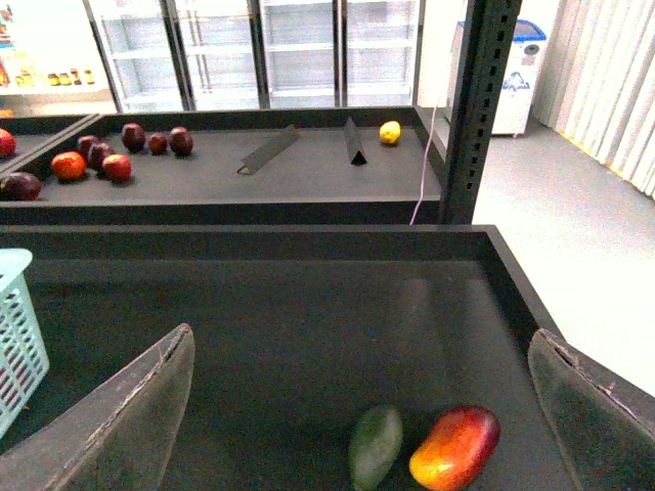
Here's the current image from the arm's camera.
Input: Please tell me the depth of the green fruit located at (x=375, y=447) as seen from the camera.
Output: The camera is 44.4 cm from the green fruit located at (x=375, y=447).
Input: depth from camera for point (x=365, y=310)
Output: 70.2 cm.
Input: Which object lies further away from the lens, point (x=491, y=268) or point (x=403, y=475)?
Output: Point (x=491, y=268), by depth.
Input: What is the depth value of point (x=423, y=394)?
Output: Depth: 54.6 cm.
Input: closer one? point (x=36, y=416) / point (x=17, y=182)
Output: Point (x=36, y=416) is nearer the lens.
